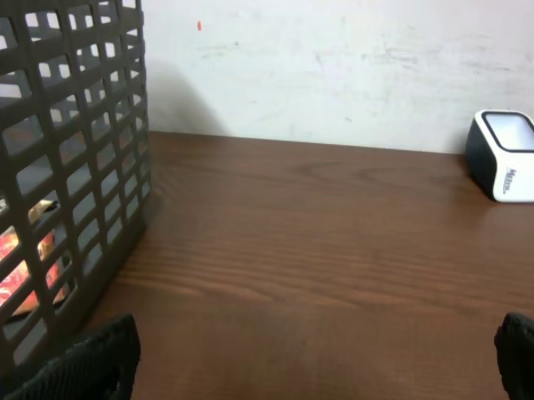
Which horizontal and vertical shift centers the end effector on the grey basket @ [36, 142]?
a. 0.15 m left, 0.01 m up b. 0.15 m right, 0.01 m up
a.
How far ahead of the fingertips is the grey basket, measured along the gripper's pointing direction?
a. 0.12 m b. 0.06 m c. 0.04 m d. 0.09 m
a.
